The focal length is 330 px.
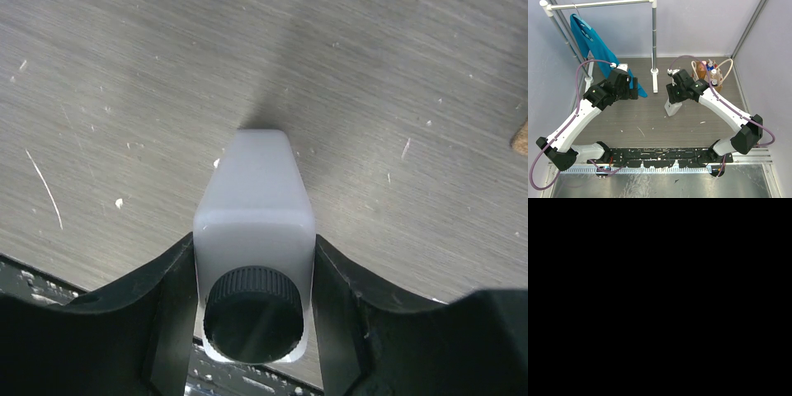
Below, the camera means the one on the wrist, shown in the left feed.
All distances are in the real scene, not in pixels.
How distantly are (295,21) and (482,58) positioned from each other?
0.137 metres

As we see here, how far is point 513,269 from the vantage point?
28.1 cm

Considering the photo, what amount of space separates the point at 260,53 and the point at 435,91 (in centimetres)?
13.4

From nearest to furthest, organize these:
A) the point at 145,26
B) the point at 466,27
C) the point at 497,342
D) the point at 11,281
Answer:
the point at 497,342 < the point at 466,27 < the point at 145,26 < the point at 11,281

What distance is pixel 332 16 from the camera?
0.233 metres

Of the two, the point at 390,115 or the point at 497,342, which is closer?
the point at 497,342

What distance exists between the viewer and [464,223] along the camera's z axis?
0.273m

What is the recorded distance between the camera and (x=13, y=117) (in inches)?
11.38

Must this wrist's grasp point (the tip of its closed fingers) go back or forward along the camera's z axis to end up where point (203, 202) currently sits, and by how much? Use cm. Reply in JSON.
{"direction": "back", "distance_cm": 2.3}

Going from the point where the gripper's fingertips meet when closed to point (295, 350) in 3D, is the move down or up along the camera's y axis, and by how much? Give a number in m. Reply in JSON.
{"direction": "down", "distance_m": 0.040}

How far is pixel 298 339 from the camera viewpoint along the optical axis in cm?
11.1

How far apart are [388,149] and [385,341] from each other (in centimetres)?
22.8

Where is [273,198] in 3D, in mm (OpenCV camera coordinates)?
(5, -1, 127)

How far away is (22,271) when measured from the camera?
34.7 centimetres

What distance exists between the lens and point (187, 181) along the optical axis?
29.0 centimetres

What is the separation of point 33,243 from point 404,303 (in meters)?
0.375

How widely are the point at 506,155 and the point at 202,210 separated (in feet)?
0.834

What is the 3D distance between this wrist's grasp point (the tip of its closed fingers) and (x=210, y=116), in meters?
0.153

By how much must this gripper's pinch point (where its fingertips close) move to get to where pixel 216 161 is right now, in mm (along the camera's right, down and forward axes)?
(-35, -52, 131)

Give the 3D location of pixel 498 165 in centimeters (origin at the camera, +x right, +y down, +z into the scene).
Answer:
(18.9, -2.9, 25.4)

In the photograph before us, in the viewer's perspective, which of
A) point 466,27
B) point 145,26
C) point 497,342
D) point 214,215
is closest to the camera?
point 497,342

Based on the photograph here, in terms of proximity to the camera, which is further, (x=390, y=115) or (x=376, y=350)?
(x=390, y=115)

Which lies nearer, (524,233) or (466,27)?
(466,27)

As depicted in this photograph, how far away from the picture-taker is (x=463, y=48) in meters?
0.230

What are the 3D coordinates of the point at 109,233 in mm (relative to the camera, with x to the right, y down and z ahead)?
(-148, 31, 318)

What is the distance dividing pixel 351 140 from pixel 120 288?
220mm

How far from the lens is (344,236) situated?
0.950ft
